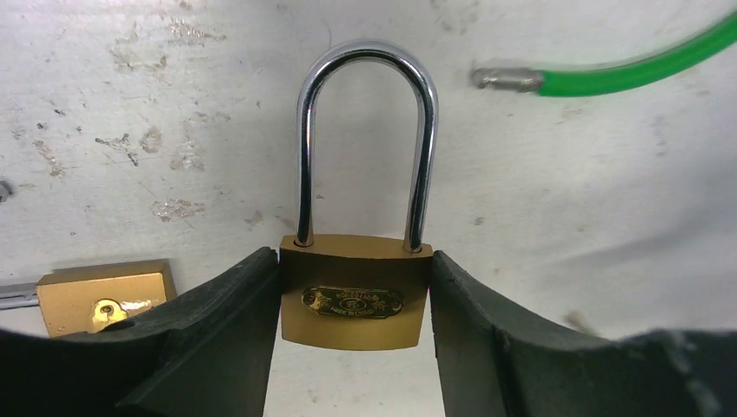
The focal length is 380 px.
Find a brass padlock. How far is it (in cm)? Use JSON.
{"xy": [356, 277], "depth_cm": 13.3}
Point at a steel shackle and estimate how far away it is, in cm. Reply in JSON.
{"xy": [377, 51], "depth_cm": 12.7}
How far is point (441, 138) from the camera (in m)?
0.19
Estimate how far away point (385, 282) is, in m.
0.14
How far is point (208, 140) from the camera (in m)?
0.16
